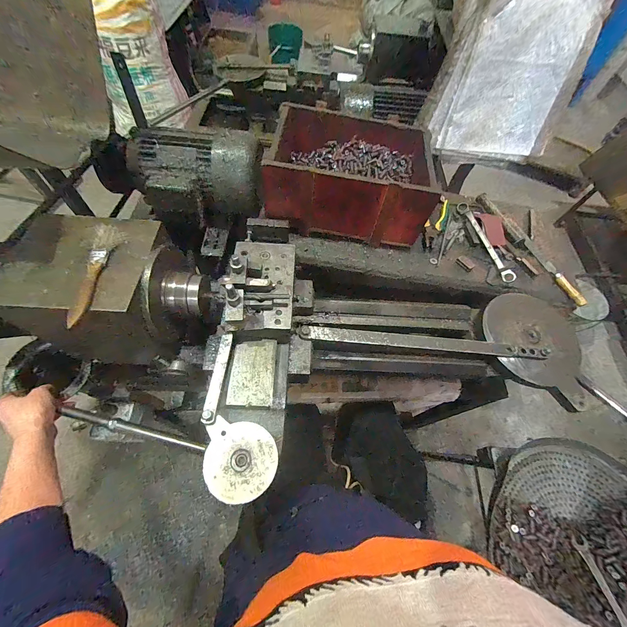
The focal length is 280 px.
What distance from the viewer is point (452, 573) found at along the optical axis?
23.0cm

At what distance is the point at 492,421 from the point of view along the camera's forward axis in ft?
4.42

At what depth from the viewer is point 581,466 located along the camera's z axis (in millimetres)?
606

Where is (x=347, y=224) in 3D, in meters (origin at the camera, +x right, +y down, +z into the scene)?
(0.078, -0.205, 0.654)

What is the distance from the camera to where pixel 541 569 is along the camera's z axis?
50.2 cm

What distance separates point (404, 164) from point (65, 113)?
0.71m

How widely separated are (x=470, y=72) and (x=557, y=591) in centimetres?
101.7

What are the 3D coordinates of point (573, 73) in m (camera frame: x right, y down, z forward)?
(0.567, -0.523, 0.618)

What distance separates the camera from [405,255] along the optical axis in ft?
2.21

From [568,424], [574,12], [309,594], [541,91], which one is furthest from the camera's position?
[568,424]

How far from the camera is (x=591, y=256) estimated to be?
6.057ft

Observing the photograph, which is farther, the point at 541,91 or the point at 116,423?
the point at 541,91

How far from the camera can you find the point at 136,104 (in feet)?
2.43

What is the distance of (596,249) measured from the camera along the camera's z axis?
1.82 m

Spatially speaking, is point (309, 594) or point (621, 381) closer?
point (309, 594)

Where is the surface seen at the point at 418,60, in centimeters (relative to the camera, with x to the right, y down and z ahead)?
(36.5, -87.6, 98.3)

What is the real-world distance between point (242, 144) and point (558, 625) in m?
0.75

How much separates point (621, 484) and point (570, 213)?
2138 mm

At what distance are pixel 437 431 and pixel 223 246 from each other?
1.20 metres

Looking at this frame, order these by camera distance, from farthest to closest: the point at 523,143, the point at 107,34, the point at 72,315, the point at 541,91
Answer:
the point at 107,34 → the point at 523,143 → the point at 541,91 → the point at 72,315

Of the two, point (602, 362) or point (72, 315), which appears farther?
point (602, 362)

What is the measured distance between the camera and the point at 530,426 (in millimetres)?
1323

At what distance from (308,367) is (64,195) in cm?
60.5
